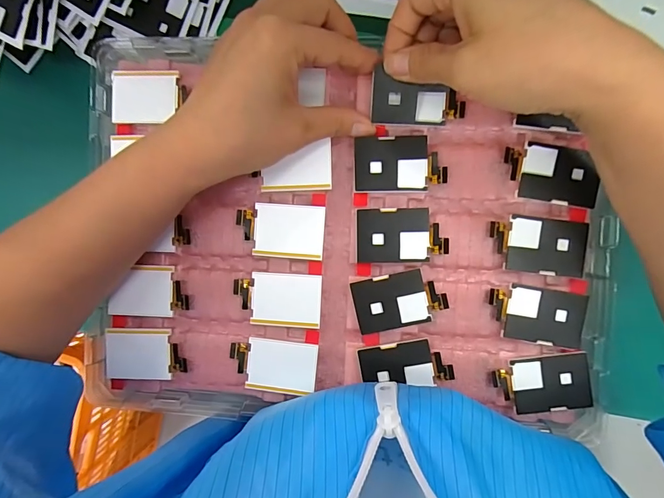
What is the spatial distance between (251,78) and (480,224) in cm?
16.2

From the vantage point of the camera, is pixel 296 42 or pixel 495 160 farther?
pixel 495 160

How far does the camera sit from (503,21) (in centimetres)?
16.3

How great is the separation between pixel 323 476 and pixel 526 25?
0.215 metres

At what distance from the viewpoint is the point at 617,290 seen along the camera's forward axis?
0.789ft

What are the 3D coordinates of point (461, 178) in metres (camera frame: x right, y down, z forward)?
(0.083, -0.046, 0.242)

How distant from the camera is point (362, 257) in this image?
0.794ft

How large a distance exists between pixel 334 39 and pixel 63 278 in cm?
20.1

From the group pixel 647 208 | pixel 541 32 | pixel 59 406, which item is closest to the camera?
pixel 541 32

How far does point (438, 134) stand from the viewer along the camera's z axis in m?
0.243

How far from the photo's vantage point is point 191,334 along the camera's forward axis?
0.260 meters

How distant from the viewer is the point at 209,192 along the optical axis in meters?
0.261

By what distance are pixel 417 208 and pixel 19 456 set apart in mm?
250

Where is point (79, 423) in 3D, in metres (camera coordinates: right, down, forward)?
(-0.492, 0.340, 0.731)

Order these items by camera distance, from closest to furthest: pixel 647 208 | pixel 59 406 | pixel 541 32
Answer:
pixel 541 32 < pixel 647 208 < pixel 59 406

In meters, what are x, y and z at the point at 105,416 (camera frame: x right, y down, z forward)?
(-0.511, 0.378, 0.849)

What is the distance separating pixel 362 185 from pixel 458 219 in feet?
0.216

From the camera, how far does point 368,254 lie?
0.794 feet

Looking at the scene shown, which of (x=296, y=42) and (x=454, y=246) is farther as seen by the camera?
(x=454, y=246)

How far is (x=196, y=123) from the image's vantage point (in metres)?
0.190

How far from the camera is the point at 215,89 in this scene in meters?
0.187

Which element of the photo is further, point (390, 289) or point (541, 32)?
point (390, 289)
